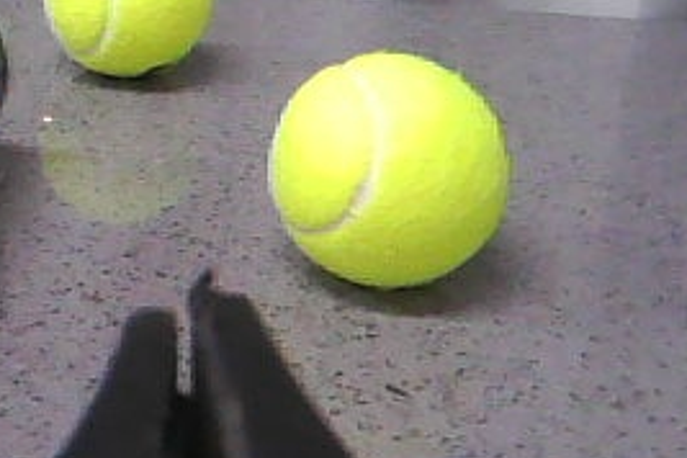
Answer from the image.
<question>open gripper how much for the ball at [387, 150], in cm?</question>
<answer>6.6 centimetres</answer>
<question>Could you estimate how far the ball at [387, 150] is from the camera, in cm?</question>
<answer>33.7 centimetres</answer>
